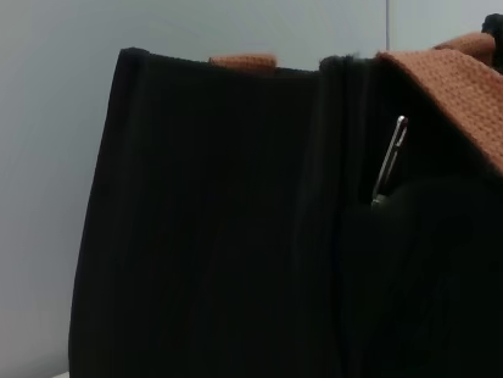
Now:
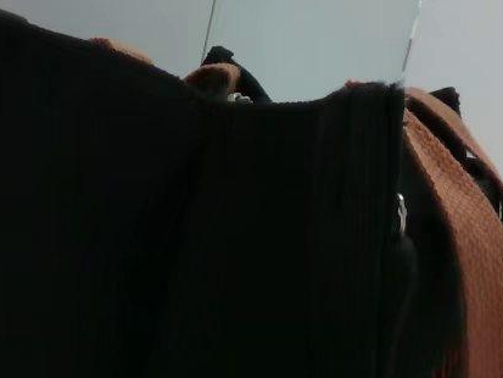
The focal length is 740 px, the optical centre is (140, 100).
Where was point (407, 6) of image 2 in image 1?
out of view
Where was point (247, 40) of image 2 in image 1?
[438, 17]
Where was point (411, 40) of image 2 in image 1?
out of view
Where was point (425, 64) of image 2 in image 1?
out of view
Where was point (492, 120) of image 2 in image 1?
out of view
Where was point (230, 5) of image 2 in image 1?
out of view
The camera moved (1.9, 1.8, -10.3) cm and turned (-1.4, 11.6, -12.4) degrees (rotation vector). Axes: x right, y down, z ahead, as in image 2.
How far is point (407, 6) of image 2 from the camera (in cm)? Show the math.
In image 1: out of view, so can't triangulate
Estimated depth ≈ 94.9 cm
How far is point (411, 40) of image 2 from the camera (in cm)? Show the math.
In image 1: out of view, so can't triangulate
Estimated depth ≈ 97.1 cm
